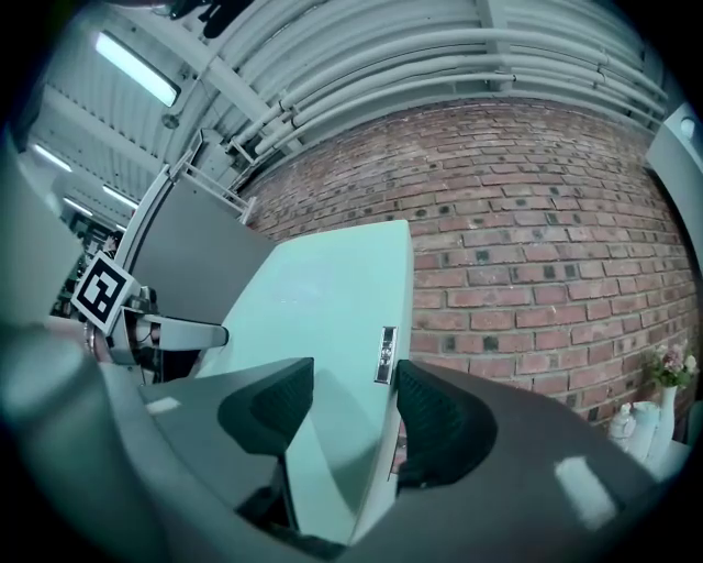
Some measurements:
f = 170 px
deeper object, the spot at pixel column 339, row 136 vs the spot at pixel column 391, row 362: spot at pixel column 339, row 136
the small label at column 385, row 355 camera depth (m): 0.094
deeper object, the spot at pixel column 361, row 344 vs the spot at pixel column 442, row 234: spot at pixel column 442, row 234
the spot at pixel column 271, row 202 camera range (m): 1.071
depth of the spot at pixel column 220, row 276 (m): 0.479
the spot at pixel column 254, row 256 depth from viewpoint (m): 0.604
